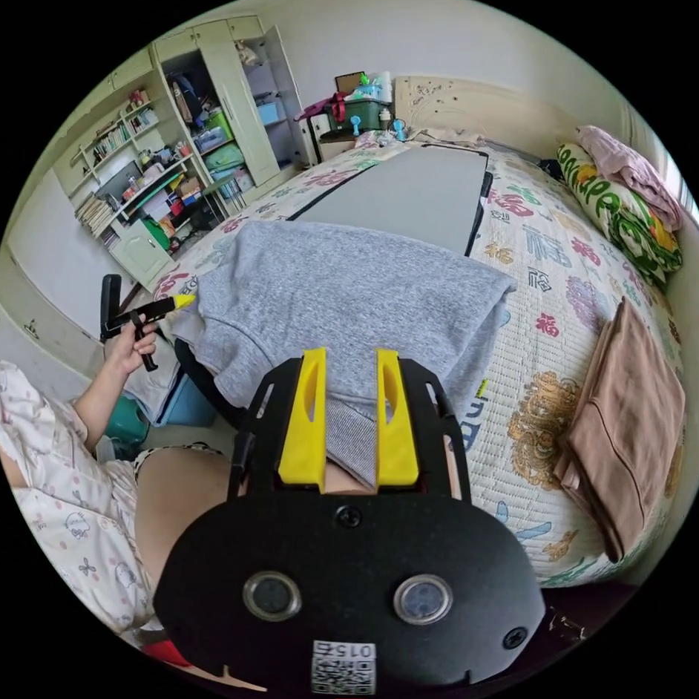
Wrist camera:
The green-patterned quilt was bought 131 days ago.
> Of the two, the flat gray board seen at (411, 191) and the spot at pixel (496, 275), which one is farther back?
the flat gray board seen at (411, 191)
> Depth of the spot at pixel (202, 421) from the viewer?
about 1038 millimetres
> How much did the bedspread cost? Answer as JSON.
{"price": null, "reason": "can't tell from the photo"}
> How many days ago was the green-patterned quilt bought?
The green-patterned quilt was bought 131 days ago.
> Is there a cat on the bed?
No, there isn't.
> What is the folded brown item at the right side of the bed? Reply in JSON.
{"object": "folded brown garment or cloth"}
